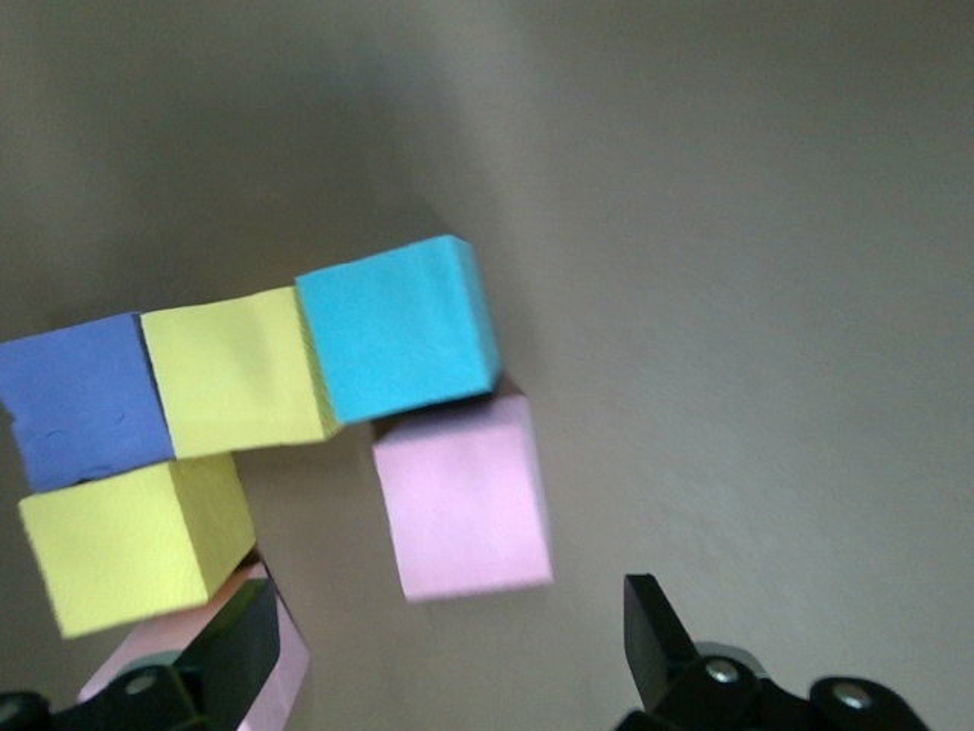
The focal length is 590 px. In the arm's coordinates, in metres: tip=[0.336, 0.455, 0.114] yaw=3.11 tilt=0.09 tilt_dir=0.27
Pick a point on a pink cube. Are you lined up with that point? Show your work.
Pink cube: pixel (464, 494)
Going straight down, the gripper lands at: (475, 501)
Error right in the image: about -0.004 m
Error up in the image: about 0.003 m
Image right, in the arm's axes = (cos(yaw), sin(yaw)) = (cos(3.11), sin(3.11)) = (-1.000, 0.032)
Image up, in the arm's axes = (-sin(yaw), cos(yaw)) = (-0.032, -1.000)
Move = error right * image right + error up * image up = -0.004 * (-1.000, 0.032) + 0.003 * (-0.032, -1.000) = (0.004, -0.003) m
New position = tip + move = (0.336, 0.455) + (0.004, -0.003) = (0.340, 0.452) m
Distance to move = sqrt(0.004^2 + (-0.003)^2) = 0.005 m
Lined up (within 0.02 m)? 0.005 < 0.02, so yes
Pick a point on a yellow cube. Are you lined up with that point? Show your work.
Yellow cube: pixel (241, 370)
Going straight down, the gripper lands at: (475, 501)
Error right in the image: about -0.087 m
Error up in the image: about 0.051 m
Image right, in the arm's axes = (cos(yaw), sin(yaw)) = (cos(3.11), sin(3.11)) = (-1.000, 0.032)
Image up, in the arm's axes = (-sin(yaw), cos(yaw)) = (-0.032, -1.000)
Move = error right * image right + error up * image up = -0.087 * (-1.000, 0.032) + 0.051 * (-0.032, -1.000) = (0.085, -0.054) m
New position = tip + move = (0.336, 0.455) + (0.085, -0.054) = (0.421, 0.401) m
Distance to move = sqrt(0.085^2 + (-0.054)^2) = 0.101 m
Lined up (within 0.02 m)? 0.101 >= 0.02, so no
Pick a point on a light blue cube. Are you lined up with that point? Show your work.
Light blue cube: pixel (399, 326)
Going straight down, the gripper lands at: (475, 501)
Error right in the image: about -0.026 m
Error up in the image: about 0.067 m
Image right, in the arm's axes = (cos(yaw), sin(yaw)) = (cos(3.11), sin(3.11)) = (-1.000, 0.032)
Image up, in the arm's axes = (-sin(yaw), cos(yaw)) = (-0.032, -1.000)
Move = error right * image right + error up * image up = -0.026 * (-1.000, 0.032) + 0.067 * (-0.032, -1.000) = (0.024, -0.068) m
New position = tip + move = (0.336, 0.455) + (0.024, -0.068) = (0.360, 0.387) m
Distance to move = sqrt(0.024^2 + (-0.068)^2) = 0.072 m
Lined up (within 0.02 m)? 0.072 >= 0.02, so no
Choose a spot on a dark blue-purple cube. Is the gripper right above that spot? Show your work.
Dark blue-purple cube: pixel (84, 399)
Going straight down, the gripper lands at: (475, 501)
Error right in the image: about -0.149 m
Error up in the image: about 0.040 m
Image right, in the arm's axes = (cos(yaw), sin(yaw)) = (cos(3.11), sin(3.11)) = (-1.000, 0.032)
Image up, in the arm's axes = (-sin(yaw), cos(yaw)) = (-0.032, -1.000)
Move = error right * image right + error up * image up = -0.149 * (-1.000, 0.032) + 0.040 * (-0.032, -1.000) = (0.148, -0.045) m
New position = tip + move = (0.336, 0.455) + (0.148, -0.045) = (0.484, 0.410) m
Distance to move = sqrt(0.148^2 + (-0.045)^2) = 0.155 m
Lined up (within 0.02 m)? 0.155 >= 0.02, so no
